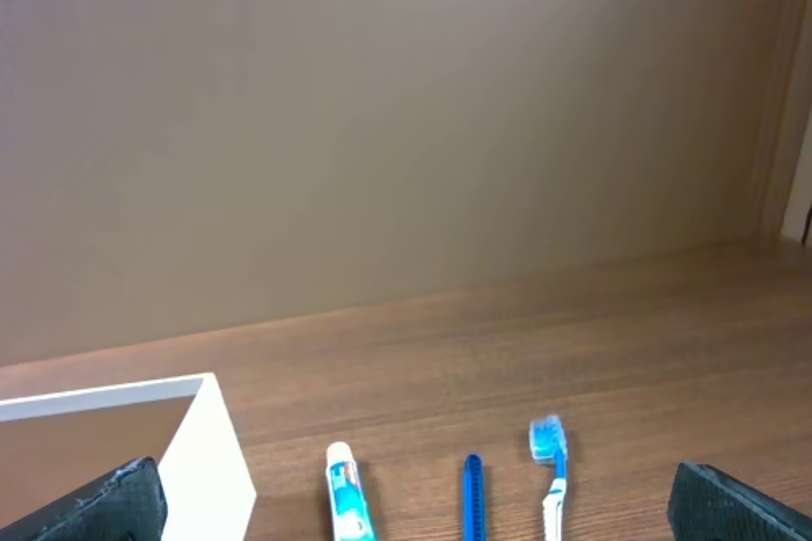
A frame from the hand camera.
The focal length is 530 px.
The camera sees the box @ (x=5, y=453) at a depth of 328 mm.
Horizontally, the box is offset from the gripper to the left.
